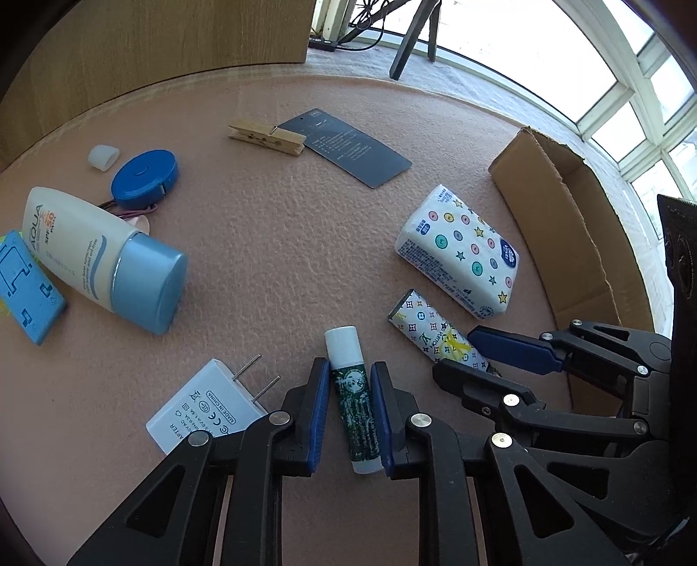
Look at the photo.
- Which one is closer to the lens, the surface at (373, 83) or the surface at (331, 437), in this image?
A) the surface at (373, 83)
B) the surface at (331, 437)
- B)
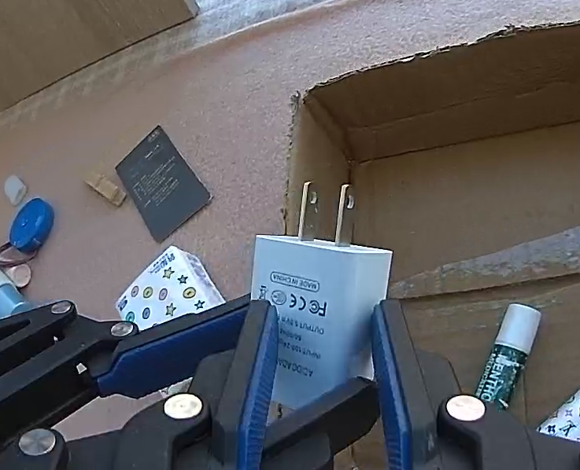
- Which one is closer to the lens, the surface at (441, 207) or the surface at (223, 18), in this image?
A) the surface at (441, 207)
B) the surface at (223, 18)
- A)
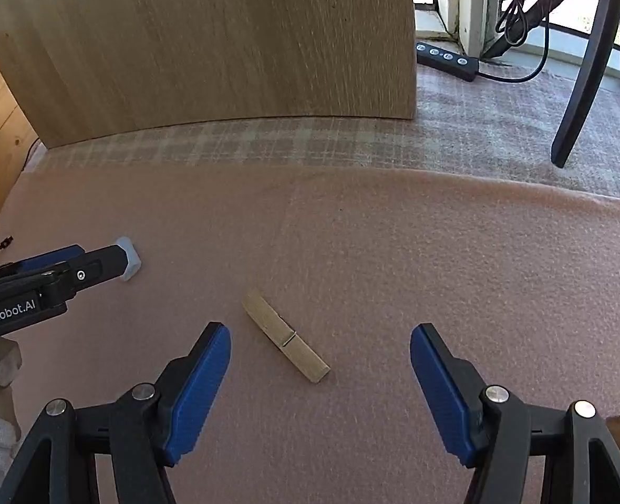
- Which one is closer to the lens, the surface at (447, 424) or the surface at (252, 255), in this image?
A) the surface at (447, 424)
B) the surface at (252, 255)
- A)
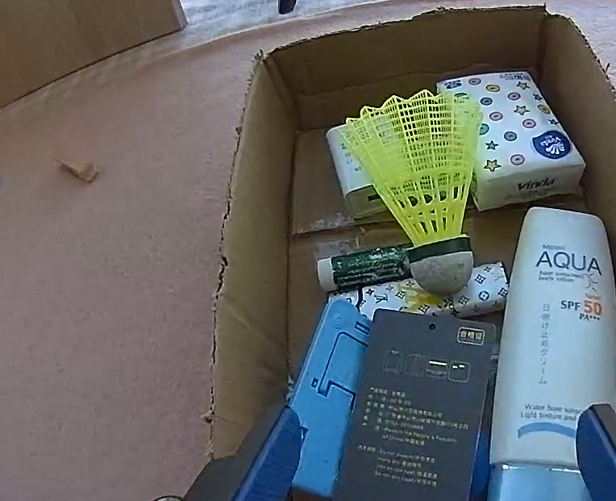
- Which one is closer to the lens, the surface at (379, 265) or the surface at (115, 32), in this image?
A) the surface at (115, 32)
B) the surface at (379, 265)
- B)
